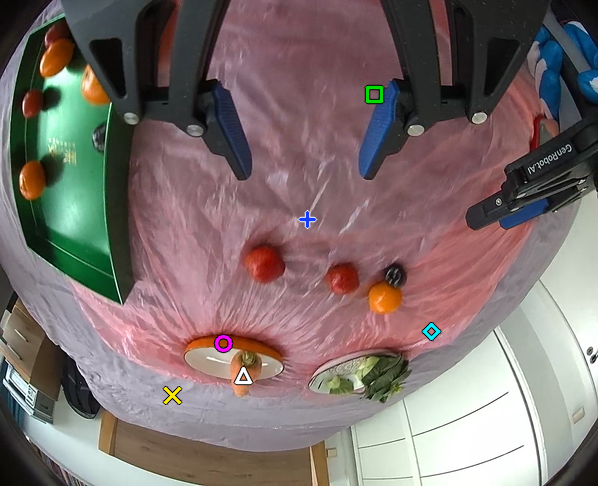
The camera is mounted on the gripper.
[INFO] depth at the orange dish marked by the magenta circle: 28.0 centimeters
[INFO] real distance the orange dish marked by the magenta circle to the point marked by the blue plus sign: 21.9 centimeters
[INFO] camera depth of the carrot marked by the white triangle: 28.9 centimeters
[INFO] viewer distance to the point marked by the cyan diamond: 31.4 centimeters
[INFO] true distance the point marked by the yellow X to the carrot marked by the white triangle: 47.8 centimeters
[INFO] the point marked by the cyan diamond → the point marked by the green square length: 35.1 centimeters
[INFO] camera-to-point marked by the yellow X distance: 49.6 centimeters
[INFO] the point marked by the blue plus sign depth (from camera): 18.9 centimeters
